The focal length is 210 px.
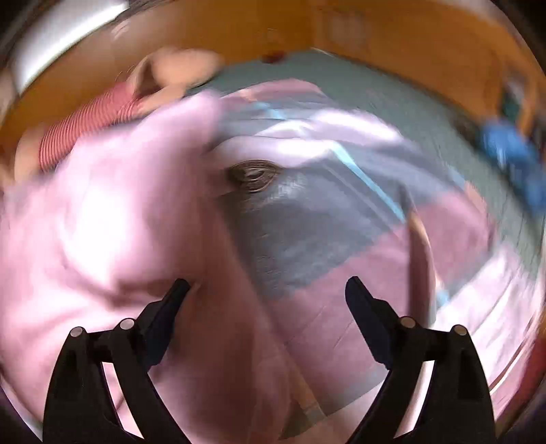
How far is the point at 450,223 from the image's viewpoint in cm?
21.7

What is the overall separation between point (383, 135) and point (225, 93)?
517 mm

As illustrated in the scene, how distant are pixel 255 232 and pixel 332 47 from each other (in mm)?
1162

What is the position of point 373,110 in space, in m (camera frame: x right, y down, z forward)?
(0.261, -0.280, 0.427)

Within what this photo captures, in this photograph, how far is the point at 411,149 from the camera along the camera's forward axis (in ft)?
1.037

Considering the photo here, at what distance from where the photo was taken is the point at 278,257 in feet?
0.745

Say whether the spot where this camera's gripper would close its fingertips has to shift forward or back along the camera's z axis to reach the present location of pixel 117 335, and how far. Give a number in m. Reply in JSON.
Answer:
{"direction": "back", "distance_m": 0.074}

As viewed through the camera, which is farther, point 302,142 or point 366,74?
point 366,74

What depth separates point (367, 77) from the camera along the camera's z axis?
2.049ft

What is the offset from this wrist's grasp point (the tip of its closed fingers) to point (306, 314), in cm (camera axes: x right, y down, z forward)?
(3.4, 5.2, 5.7)

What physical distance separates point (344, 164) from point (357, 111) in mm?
234

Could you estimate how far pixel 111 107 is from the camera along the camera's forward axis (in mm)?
528

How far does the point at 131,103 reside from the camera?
1.775 feet

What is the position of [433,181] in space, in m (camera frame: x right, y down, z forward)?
(0.266, -0.067, 0.261)

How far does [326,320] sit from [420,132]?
1.502ft

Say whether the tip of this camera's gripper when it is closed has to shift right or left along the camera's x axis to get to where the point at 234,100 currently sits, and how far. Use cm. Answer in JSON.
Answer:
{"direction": "left", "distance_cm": 10.1}

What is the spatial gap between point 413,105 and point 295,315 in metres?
0.675

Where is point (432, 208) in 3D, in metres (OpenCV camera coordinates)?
(0.230, -0.020, 0.232)

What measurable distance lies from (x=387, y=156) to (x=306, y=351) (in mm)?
308

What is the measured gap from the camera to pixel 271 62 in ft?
2.732

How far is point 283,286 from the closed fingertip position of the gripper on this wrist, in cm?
8.3

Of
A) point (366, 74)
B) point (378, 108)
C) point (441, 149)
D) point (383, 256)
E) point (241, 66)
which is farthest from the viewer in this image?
point (241, 66)

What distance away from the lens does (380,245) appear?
21.9cm

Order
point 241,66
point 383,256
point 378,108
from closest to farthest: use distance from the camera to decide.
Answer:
point 383,256 → point 378,108 → point 241,66

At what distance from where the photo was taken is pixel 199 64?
0.597m

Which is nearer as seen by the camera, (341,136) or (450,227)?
(450,227)

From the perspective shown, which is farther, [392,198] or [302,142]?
[302,142]
